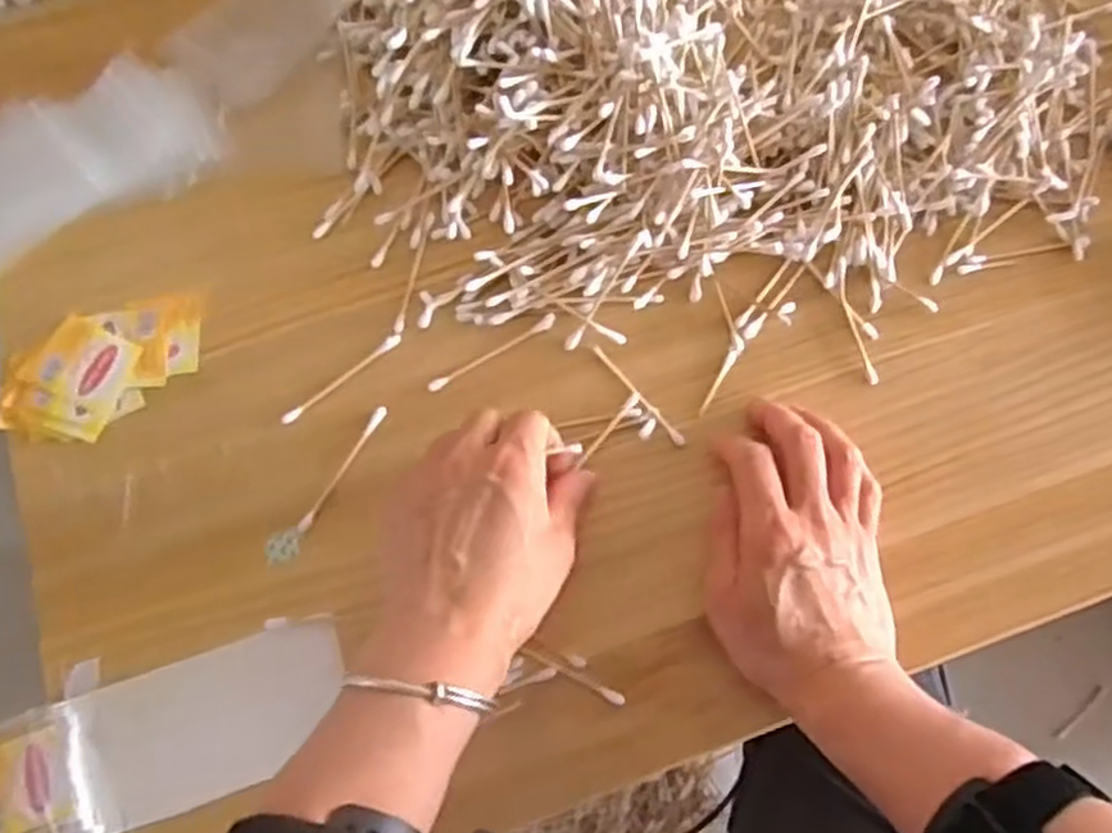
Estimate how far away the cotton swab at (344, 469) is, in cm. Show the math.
Opposite edges: (385, 406), (300, 533)
Actual size ≈ 7.7 cm
Size in pixels = √((385 − 300)² + (533 − 406)²) = 153 px
Focal length ≈ 910 px
Distance = focal length × actual size / size in pixels = 910 × 7.7 / 153 = 45.8 cm
